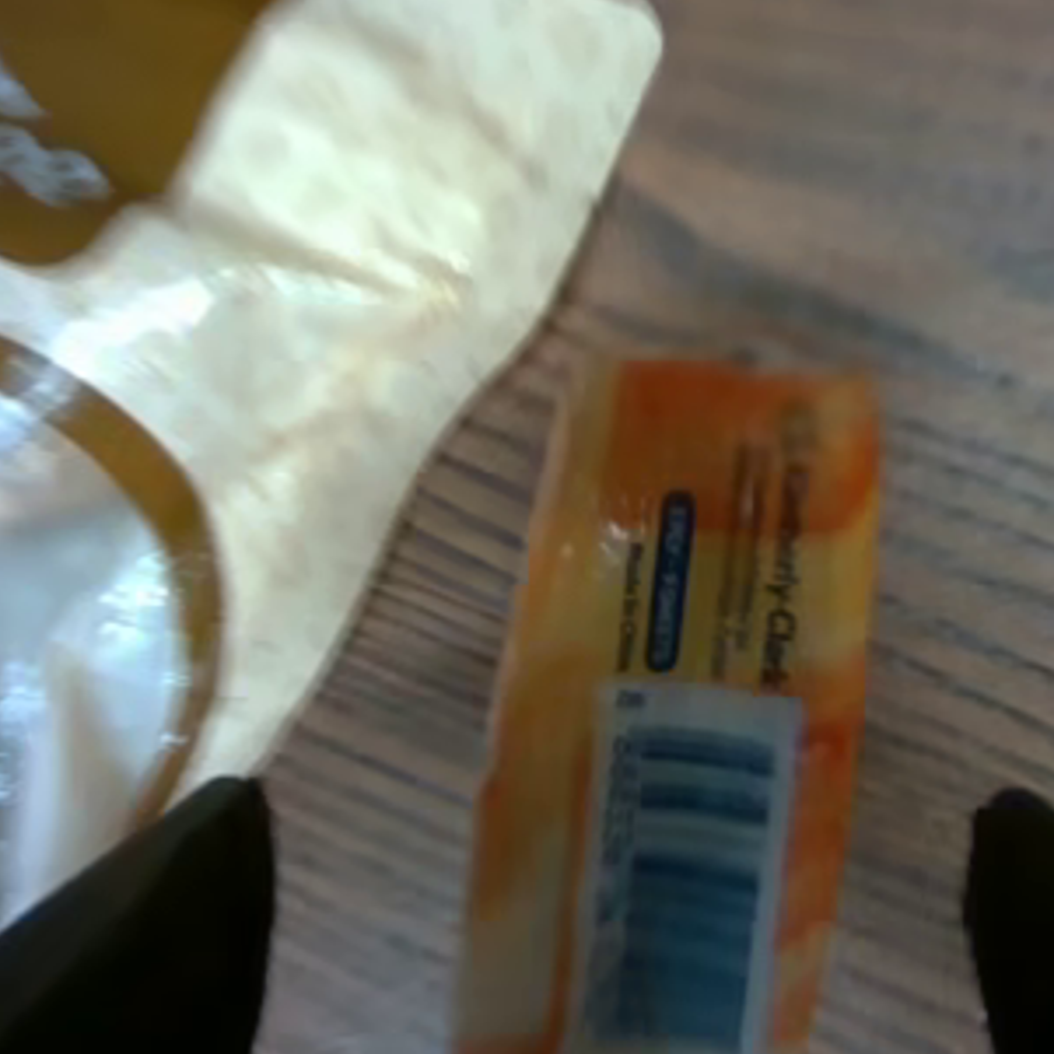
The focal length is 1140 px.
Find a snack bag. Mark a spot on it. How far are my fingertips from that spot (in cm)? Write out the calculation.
Where the fingertips would meet: at (628, 843), depth ~ 9.5 cm
Snack bag: at (684, 663), depth ~ 8.8 cm
Ahead = object depth - fingertip depth = 8.8 - 9.5 = -0.7 cm
Right of the fingertips ~ 0.4 cm
Down from the fingertips ~ -1.7 cm
Total distance = sqrt(ahead**2 + right**2 + down**2) = sqrt((-0.7)**2 + 0.4**2 + (-1.7)**2) = 1.9 cm
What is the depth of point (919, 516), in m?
0.136
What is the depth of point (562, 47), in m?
0.142
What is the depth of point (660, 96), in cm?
14.3
